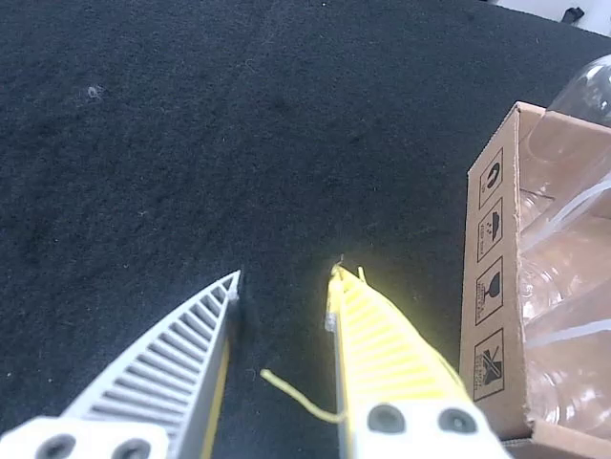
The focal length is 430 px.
- Camera distance of the spot at pixel (63,400), in centimeters? Leave out the unit.
= 14.9
- Say the depth of the spot at pixel (146,322). Give it in centimeters. Leave out the unit.
= 16.4
- How far is the spot at pixel (419,52) from where the picture was taken, in centimeters? Leave out the unit.
= 28.8
- Tell me if the spot at pixel (58,134) is nearer to the camera than 27 cm. (yes/no)
= Yes.
